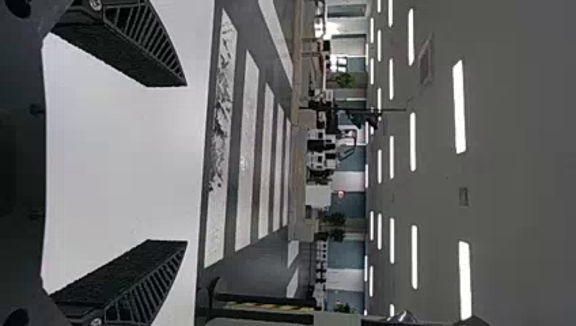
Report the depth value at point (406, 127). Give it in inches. 271 in
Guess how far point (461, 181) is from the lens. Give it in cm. 391 cm
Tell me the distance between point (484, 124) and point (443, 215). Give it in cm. 173 cm
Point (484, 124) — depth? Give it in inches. 131 in
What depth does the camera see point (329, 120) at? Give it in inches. 397 in
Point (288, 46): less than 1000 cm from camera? yes
